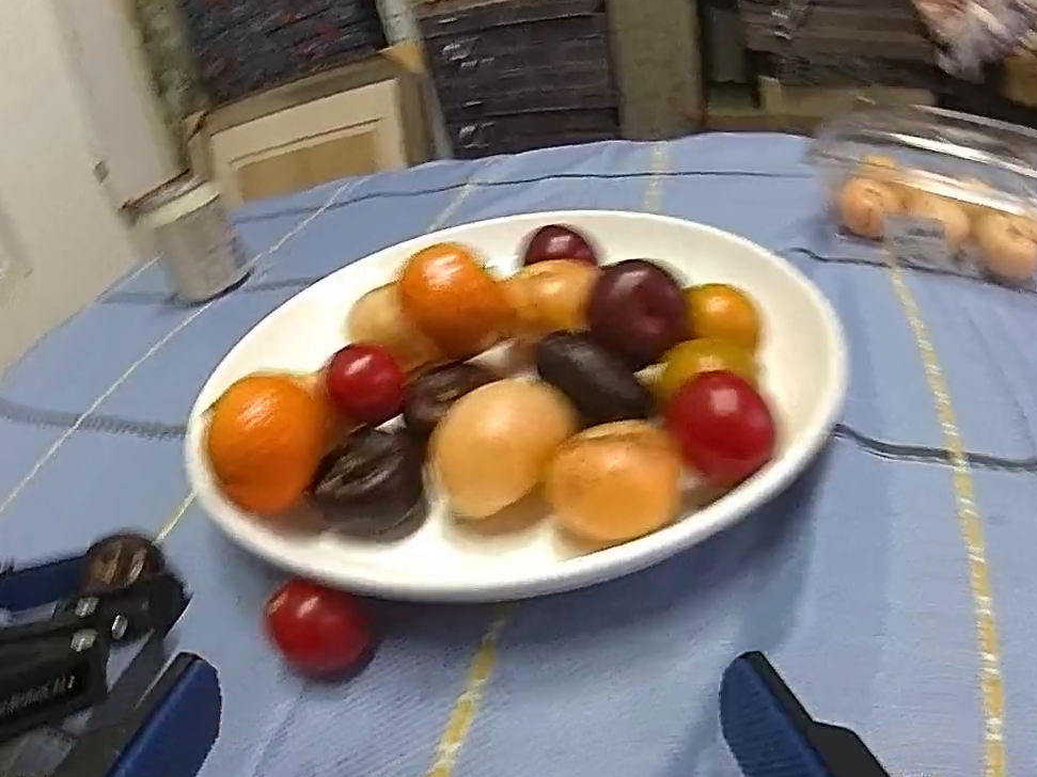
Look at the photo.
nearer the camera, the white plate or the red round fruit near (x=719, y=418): The red round fruit.
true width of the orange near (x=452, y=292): 1.8 in.
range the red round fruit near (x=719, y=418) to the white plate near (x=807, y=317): 3.8 in.
